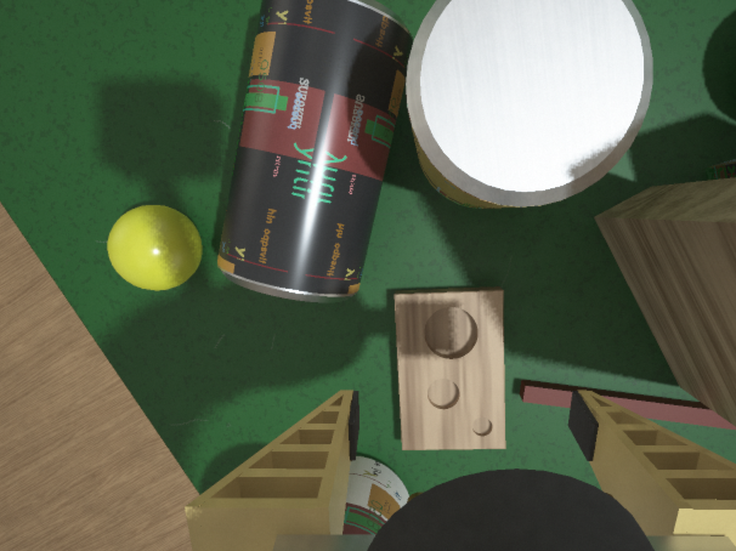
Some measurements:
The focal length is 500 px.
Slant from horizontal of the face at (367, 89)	42 degrees
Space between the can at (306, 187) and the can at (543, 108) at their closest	0.9cm
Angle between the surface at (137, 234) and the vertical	68 degrees
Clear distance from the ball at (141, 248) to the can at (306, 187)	1.9cm
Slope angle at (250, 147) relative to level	37 degrees
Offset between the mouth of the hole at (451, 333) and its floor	0.7cm
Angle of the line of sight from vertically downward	10 degrees
